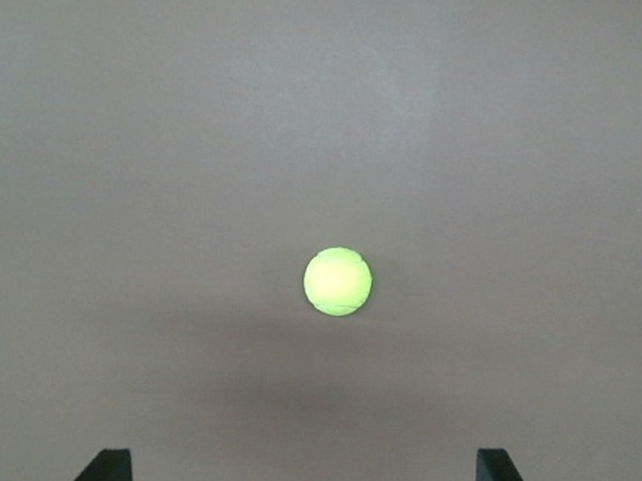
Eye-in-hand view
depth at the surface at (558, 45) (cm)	56.7
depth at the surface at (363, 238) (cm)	59.7
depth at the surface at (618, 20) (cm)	56.1
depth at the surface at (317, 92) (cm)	58.5
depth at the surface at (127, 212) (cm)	60.8
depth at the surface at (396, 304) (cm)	60.1
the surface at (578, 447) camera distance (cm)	60.2
